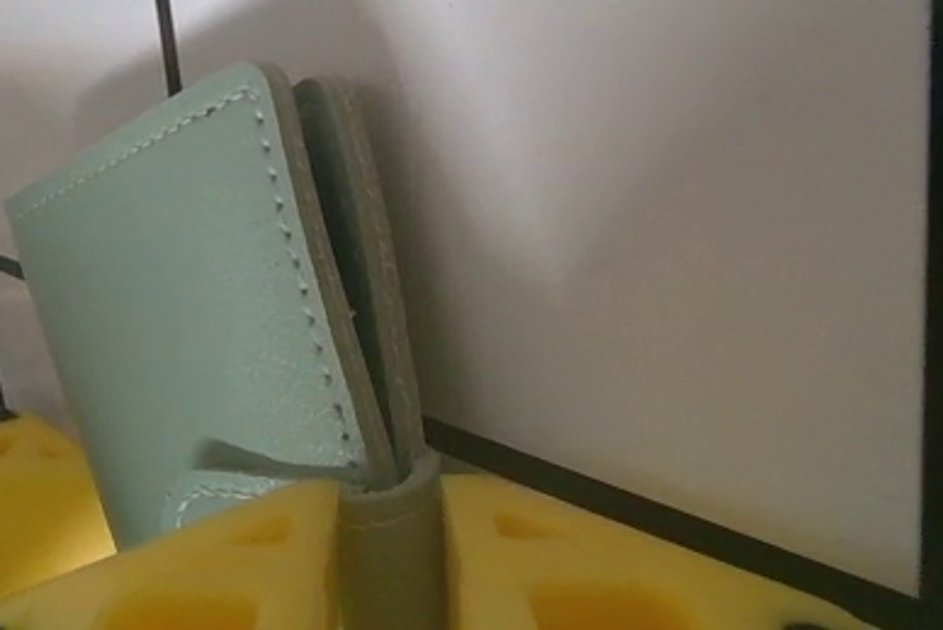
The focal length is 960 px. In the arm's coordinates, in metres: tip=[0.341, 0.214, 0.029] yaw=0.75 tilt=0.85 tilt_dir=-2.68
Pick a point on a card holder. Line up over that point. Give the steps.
Card holder: at (205, 285)
Spot straight below the gripper: (394, 527)
Error right in the image: about -0.030 m
Error up in the image: about 0.017 m
Image right, in the arm's axes = (cos(yaw), sin(yaw)) = (cos(0.75), sin(0.75)) = (0.732, 0.682)
Image up, in the arm's axes = (-sin(yaw), cos(yaw)) = (-0.682, 0.732)
Move = error right * image right + error up * image up = -0.030 * (0.732, 0.682) + 0.017 * (-0.682, 0.732) = (-0.034, -0.008) m
Goal = tip + move = (0.341, 0.214) + (-0.034, -0.008) = (0.307, 0.206) m
Length of the move = sqrt((-0.034)^2 + (-0.008)^2) = 0.035 m
Lined up already (within 0.02 m)? 0.035 >= 0.02, so no
